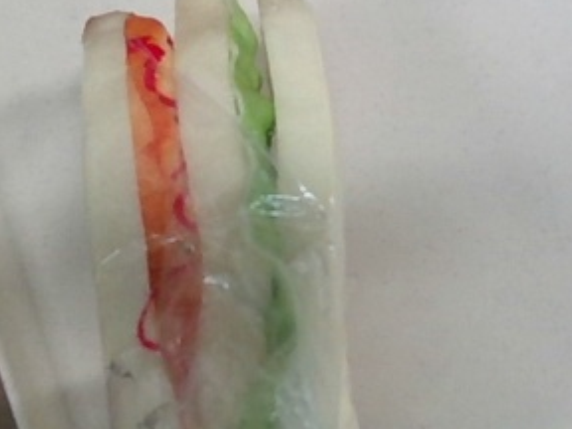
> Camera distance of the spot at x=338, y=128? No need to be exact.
Seen from the camera, the spot at x=338, y=128 lies at a depth of 0.22 m.
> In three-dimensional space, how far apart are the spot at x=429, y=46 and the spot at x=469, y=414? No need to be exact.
The vector from the spot at x=429, y=46 to the spot at x=469, y=414 has a length of 0.11 m.
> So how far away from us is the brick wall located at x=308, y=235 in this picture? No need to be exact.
There isn't a brick wall in this view.
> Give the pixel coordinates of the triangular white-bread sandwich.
x=211, y=298
